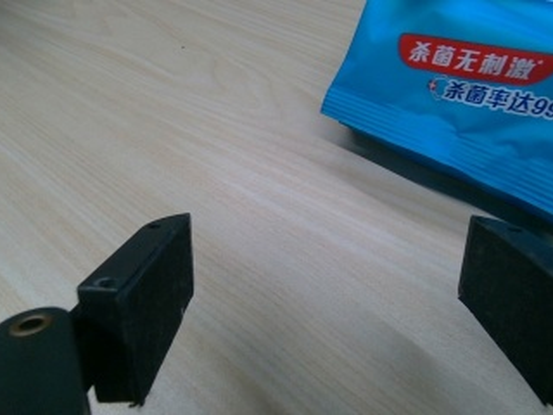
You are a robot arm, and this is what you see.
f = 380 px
Input: The point at (23, 332) or the point at (401, 389), which one's closer?
Output: The point at (23, 332)
Input: Compute the depth of the point at (464, 206) in camera coordinates.
Output: 14.5 cm
Input: Quick one: depth of the point at (114, 313)?
Output: 6.3 cm
Input: From where this photo was taken, how far away is the point at (203, 305)?
Output: 12.6 cm
Input: the point at (382, 132) or the point at (28, 165) nearer to camera
Output: The point at (382, 132)
Input: Please determine how far apart the point at (23, 332) and the point at (401, 389) are.
Output: 9.5 cm
Input: Judging from the image, how far is the point at (382, 132) from the point at (464, 206)?
Output: 4.4 cm
